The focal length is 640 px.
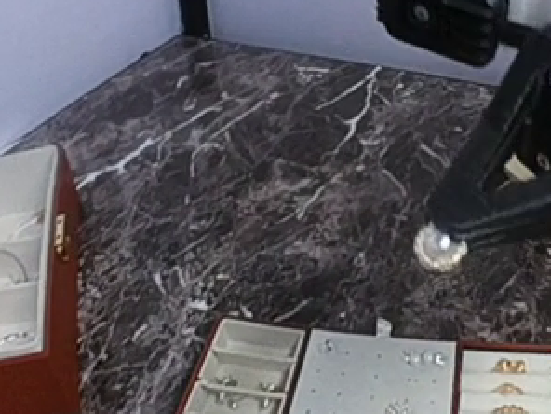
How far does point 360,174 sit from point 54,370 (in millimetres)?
307

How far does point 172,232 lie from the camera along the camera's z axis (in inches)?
20.34

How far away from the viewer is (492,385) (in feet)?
1.100

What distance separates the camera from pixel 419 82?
0.672 meters

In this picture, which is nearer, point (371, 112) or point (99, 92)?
point (371, 112)

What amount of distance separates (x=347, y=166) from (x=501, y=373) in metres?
0.264

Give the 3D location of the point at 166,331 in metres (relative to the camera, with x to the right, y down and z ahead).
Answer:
(-0.075, 0.085, 0.430)

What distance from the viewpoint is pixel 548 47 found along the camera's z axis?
0.193 meters

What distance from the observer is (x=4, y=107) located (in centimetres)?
67.4

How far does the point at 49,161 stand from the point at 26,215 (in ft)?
0.186

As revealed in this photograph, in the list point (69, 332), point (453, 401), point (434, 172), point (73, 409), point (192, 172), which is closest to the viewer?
point (453, 401)

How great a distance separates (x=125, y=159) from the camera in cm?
60.9

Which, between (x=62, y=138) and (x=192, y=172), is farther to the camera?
(x=62, y=138)

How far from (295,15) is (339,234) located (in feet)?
1.450

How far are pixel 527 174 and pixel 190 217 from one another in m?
0.344

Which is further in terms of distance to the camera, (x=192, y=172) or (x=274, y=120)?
(x=274, y=120)

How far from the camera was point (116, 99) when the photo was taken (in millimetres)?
712

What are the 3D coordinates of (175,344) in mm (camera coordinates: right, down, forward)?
(-68, 91, 421)

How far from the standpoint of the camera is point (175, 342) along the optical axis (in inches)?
16.63

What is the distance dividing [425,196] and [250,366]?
0.731 feet

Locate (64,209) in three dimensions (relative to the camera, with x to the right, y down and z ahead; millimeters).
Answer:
(-164, 5, 480)

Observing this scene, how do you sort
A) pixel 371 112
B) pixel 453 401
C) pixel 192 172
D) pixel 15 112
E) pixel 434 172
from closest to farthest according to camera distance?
pixel 453 401, pixel 434 172, pixel 192 172, pixel 371 112, pixel 15 112

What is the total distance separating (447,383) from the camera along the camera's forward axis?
339 millimetres
